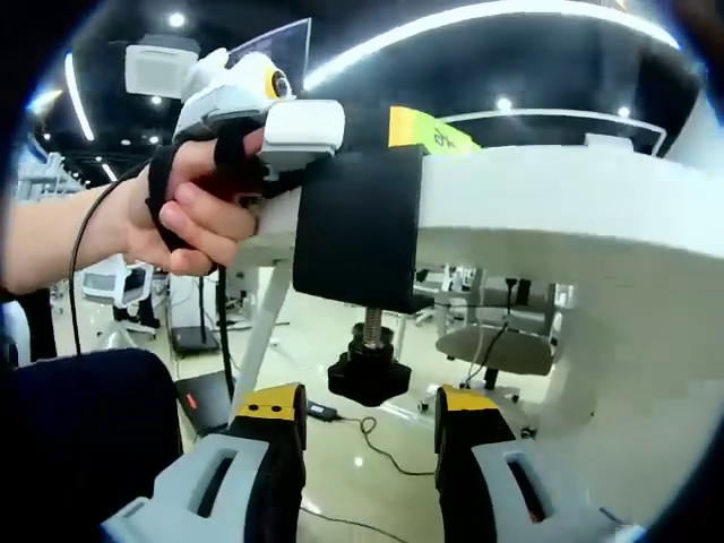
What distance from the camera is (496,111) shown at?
230.1 centimetres

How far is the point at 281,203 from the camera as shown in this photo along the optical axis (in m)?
0.125

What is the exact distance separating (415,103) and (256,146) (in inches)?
137.41

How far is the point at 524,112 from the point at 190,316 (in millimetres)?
4334

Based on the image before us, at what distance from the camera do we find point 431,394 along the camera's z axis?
123.7 cm

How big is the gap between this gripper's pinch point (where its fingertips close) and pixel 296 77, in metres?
0.884

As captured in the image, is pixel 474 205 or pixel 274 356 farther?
pixel 274 356

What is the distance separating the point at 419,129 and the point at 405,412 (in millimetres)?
1239

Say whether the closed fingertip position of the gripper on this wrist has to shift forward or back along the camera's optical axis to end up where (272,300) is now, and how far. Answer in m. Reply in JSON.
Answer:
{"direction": "forward", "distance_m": 0.484}

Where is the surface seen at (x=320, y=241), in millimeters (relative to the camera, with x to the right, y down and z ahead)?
(-19, -11, 85)

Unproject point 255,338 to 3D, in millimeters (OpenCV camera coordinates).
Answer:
(-341, 191, 610)

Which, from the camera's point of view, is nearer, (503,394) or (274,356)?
(503,394)

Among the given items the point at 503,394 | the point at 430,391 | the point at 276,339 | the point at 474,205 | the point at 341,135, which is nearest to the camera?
the point at 474,205

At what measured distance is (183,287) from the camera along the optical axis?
59.92 inches

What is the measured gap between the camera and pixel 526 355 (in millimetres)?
739

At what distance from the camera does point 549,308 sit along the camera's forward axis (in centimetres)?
96.0

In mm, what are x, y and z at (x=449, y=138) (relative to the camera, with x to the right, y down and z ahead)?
(35, -62, 93)

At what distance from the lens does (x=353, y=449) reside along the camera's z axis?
756 mm

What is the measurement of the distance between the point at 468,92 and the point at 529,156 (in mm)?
3335

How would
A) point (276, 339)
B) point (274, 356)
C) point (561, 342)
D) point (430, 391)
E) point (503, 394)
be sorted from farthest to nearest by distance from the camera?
point (276, 339) → point (274, 356) → point (430, 391) → point (503, 394) → point (561, 342)

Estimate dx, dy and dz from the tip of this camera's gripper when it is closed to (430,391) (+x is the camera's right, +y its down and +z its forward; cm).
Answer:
(32.8, 65.4, 113.7)

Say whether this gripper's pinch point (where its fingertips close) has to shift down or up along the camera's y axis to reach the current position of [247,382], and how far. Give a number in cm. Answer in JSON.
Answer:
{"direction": "down", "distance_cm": 28.6}

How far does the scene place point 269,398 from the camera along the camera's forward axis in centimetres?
8.2

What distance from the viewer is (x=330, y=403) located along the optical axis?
3.569 ft

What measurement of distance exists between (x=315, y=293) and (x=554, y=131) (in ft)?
12.985

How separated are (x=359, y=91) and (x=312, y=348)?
123.69 inches
